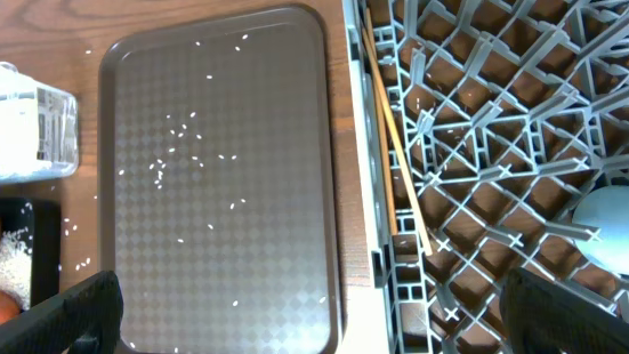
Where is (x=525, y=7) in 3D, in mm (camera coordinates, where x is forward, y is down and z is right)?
(344, -161, 200)

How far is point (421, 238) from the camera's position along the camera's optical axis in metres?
0.360

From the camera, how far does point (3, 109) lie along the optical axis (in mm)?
487

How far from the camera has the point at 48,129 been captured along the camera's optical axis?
44.5 centimetres

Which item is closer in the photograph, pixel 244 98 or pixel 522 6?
pixel 522 6

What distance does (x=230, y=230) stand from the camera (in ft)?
1.417

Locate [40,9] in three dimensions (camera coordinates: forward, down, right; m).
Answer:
(0.525, -0.244, -0.399)

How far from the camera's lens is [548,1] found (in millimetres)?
359

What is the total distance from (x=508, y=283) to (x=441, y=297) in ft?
0.918

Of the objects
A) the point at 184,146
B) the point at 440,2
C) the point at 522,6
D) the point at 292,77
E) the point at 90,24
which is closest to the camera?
the point at 522,6

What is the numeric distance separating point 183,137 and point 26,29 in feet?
1.045

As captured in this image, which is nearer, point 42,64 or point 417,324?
point 417,324

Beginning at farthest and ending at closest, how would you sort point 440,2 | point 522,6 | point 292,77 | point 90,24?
point 90,24, point 292,77, point 440,2, point 522,6

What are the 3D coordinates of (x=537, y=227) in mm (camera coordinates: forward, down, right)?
(351, 48, 210)

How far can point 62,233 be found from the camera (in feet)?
1.608

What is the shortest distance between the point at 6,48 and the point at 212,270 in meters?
0.462

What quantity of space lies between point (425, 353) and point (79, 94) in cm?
53.2

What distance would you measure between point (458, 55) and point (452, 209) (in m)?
0.159

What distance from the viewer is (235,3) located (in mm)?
451

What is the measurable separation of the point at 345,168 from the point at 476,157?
13.3cm

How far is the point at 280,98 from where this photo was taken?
16.79 inches

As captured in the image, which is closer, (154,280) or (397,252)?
(397,252)

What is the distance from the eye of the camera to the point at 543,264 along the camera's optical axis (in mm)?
353
